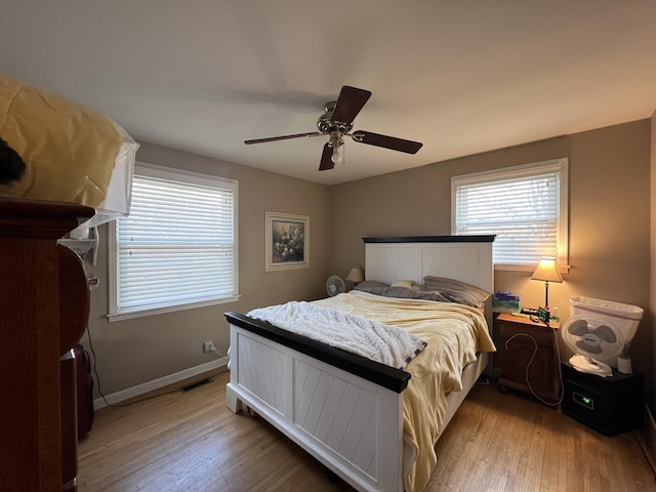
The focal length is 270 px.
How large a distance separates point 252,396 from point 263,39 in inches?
94.7

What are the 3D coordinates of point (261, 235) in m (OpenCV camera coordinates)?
(-0.89, -0.15, 3.60)

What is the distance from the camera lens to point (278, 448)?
187 centimetres

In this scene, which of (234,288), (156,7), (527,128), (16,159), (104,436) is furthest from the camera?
(234,288)

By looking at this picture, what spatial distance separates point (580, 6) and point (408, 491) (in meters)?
2.37

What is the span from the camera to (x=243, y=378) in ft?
7.32

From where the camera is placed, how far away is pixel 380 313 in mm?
2547

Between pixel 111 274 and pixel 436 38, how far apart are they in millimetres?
3037

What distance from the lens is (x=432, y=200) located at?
3.41 m

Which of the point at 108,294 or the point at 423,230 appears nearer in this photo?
the point at 108,294

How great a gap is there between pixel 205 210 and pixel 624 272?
4.08m

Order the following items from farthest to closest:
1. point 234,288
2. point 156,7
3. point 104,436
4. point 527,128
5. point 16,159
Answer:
point 234,288 > point 527,128 > point 104,436 > point 156,7 > point 16,159

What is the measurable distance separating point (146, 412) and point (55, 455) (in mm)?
2469

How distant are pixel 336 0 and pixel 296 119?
108 cm

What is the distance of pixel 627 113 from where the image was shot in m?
2.12

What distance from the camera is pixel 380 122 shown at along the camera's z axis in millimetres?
2244

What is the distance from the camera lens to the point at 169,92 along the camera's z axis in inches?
71.4

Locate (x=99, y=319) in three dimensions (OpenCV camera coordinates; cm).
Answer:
(-204, 66, 239)

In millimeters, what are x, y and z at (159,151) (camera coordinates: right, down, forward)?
(-1707, -960, 2697)

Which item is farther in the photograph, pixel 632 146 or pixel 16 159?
pixel 632 146

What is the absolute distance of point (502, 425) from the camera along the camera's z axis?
6.89 feet

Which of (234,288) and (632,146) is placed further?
(234,288)

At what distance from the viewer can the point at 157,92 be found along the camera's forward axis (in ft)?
5.94
